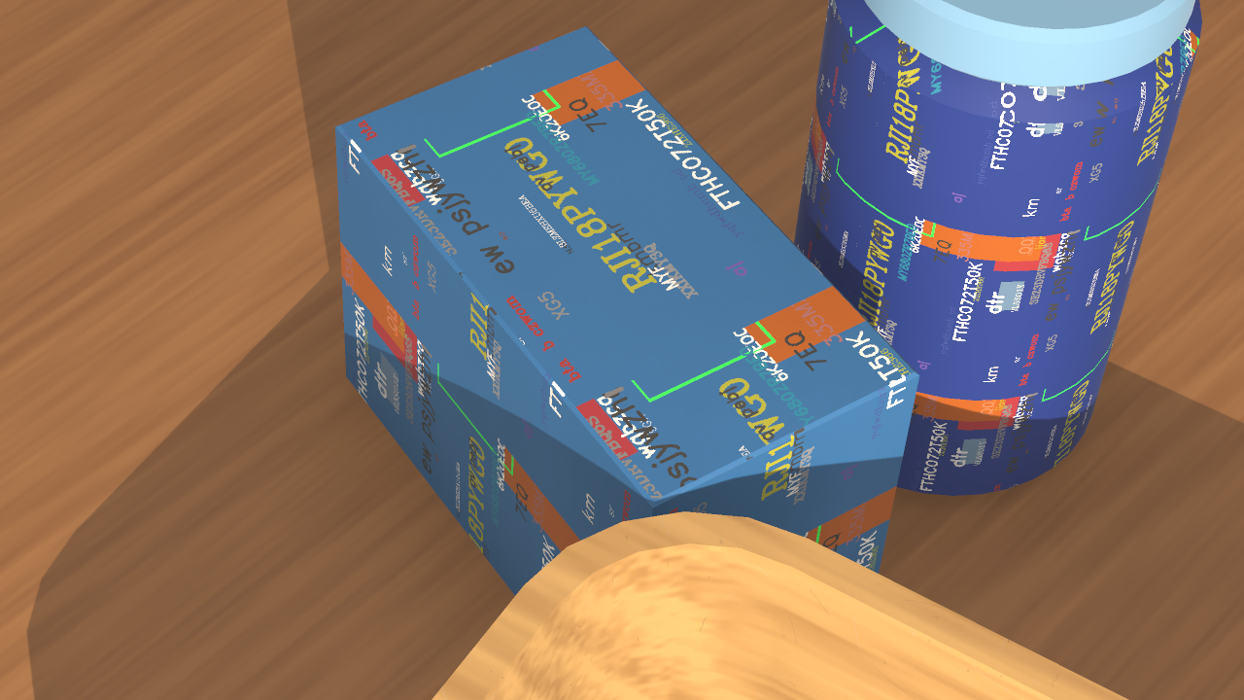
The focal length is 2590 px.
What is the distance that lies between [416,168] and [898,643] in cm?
14.9

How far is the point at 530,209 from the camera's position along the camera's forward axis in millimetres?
539

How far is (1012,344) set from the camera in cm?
55.5

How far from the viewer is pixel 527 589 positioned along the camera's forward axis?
471 millimetres

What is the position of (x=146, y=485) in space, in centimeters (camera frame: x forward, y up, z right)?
(59.1, -3.1, -10.9)

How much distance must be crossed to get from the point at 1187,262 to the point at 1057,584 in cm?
11.2

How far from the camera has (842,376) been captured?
512 millimetres

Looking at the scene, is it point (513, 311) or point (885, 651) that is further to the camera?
point (513, 311)

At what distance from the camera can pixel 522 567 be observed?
1.847 ft

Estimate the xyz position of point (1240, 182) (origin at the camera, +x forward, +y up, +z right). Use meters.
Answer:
(0.676, 0.044, 0.162)

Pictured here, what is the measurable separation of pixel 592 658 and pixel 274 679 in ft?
0.306

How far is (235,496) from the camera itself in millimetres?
590

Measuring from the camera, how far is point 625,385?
50.8 cm

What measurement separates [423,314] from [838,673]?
12.5 cm

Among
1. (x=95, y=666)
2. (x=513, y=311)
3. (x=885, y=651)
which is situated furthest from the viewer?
(x=95, y=666)

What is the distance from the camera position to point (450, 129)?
554mm

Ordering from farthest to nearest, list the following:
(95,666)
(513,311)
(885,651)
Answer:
(95,666) > (513,311) > (885,651)

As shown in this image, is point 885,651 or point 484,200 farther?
point 484,200

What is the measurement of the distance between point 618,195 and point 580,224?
0.038ft

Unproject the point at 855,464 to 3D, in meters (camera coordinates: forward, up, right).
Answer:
(0.524, -0.023, 0.047)

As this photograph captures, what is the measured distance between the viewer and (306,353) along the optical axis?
62.0 centimetres

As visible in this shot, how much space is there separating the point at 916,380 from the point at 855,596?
0.195ft
